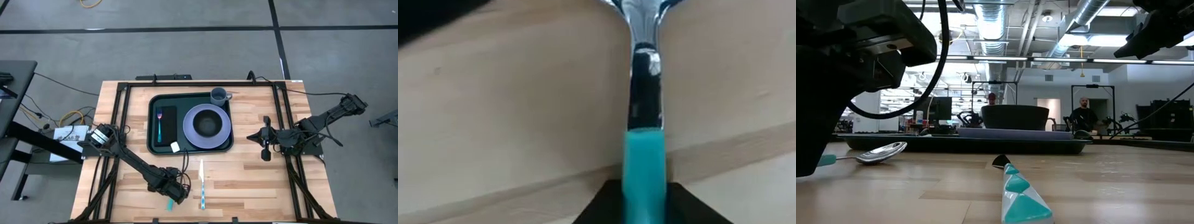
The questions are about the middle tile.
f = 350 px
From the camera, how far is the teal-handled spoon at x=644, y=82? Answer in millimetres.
Around 84 millimetres.

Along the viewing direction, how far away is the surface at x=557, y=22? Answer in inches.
It's roughly 3.2 inches from the lens.

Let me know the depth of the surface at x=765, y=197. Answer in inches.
4.3 inches.

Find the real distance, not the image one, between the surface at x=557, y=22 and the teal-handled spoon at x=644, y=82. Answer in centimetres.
Roughly 2.4 centimetres.

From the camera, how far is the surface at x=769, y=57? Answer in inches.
Its depth is about 3.5 inches.

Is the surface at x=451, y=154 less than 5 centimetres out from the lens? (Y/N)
N

